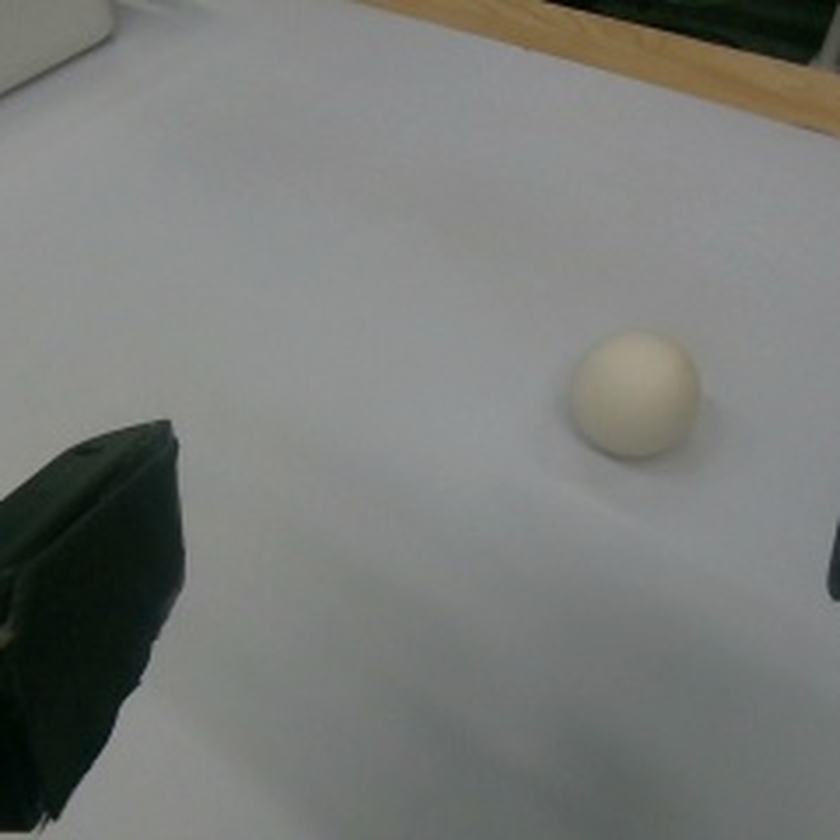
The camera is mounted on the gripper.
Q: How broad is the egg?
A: 0.040 m
